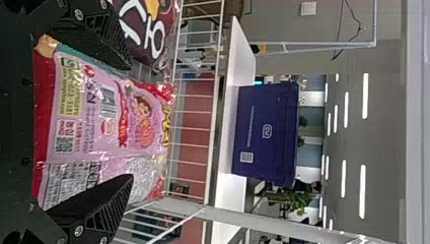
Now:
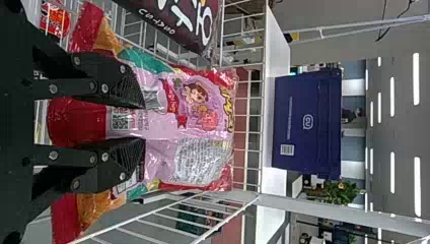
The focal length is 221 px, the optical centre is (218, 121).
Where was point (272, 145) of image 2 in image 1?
[232, 153]
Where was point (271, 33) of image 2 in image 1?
[236, 45]
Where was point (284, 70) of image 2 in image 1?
[248, 80]
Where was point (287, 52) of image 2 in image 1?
[252, 63]
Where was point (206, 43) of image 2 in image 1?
[157, 56]
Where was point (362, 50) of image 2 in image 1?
[320, 66]
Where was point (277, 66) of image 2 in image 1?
[241, 76]
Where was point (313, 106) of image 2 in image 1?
[273, 116]
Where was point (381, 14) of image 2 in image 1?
[336, 37]
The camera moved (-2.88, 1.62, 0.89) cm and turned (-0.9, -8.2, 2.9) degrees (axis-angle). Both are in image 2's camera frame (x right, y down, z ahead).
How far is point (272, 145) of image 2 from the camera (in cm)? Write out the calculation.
Same point in image 1: (232, 153)
Lens distortion: small
Without the rotation = (232, 153) rotated by (0.9, 8.2, -2.9) degrees = (266, 148)
Shift in x = 266 - 272 = -6 px, too small to triangulate
Depth by eye ≈ 118.6 cm
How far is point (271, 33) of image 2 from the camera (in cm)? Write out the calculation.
Same point in image 1: (236, 45)
Lens distortion: small
Without the rotation = (236, 45) rotated by (0.9, 8.2, -2.9) degrees = (265, 38)
Shift in x = 265 - 271 = -6 px, too small to triangulate
Depth by eye ≈ 117.1 cm
